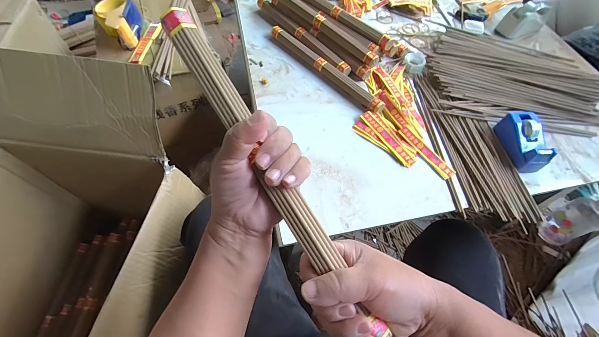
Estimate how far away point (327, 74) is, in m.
0.582
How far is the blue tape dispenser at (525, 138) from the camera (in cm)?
48.9
